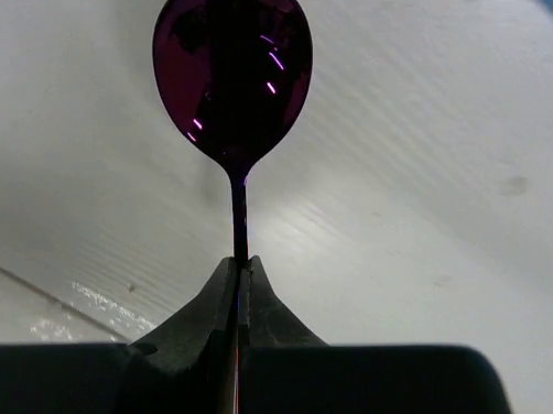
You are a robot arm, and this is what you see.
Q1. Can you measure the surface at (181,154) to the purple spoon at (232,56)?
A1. 4.9 cm

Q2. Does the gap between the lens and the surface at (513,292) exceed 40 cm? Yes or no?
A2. no

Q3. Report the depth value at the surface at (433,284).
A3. 18.1 cm

